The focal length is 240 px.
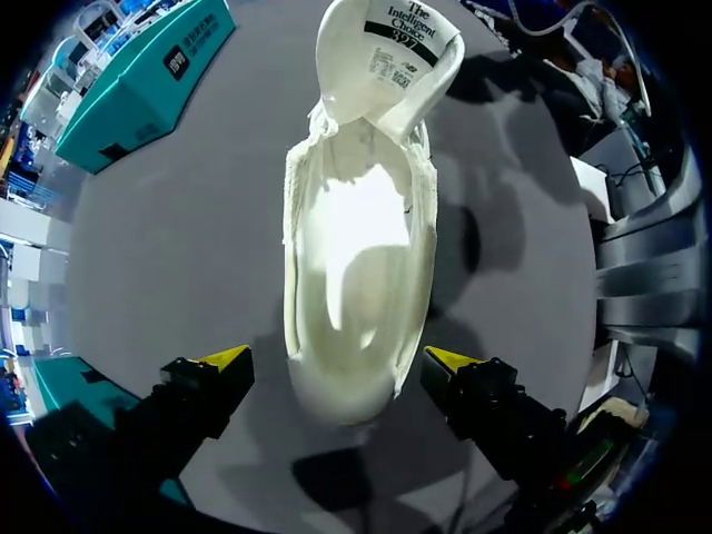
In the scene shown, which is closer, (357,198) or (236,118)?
(357,198)

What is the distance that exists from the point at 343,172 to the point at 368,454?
0.27 m

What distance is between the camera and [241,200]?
0.707 feet

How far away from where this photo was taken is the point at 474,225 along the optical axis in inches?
7.99

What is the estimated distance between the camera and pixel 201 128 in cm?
23.3

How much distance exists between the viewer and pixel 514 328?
0.19 metres

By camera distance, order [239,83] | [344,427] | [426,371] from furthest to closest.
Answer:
[239,83] → [344,427] → [426,371]

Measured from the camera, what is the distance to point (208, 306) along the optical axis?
20.4 cm

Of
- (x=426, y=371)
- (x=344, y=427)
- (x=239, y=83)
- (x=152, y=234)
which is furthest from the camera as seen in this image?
(x=239, y=83)

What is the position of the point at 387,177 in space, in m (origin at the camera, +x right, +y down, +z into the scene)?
(0.035, -0.080, 0.199)

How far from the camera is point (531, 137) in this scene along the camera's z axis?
0.21 metres

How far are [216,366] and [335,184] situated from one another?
171mm

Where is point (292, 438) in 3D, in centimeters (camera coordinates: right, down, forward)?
(-5.7, 17.3, 18.5)

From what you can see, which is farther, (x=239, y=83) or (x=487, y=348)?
(x=239, y=83)

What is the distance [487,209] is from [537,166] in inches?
4.92

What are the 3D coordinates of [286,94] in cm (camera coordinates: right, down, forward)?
(-7.9, -21.9, 23.3)

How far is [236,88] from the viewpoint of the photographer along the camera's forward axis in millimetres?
240

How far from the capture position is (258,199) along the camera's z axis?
21.5 centimetres

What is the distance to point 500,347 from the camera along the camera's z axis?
0.614ft

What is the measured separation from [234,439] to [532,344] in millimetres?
341

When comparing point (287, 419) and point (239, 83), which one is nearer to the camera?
point (287, 419)

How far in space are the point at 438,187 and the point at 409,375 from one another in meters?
0.18

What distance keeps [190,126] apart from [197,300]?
0.25 meters
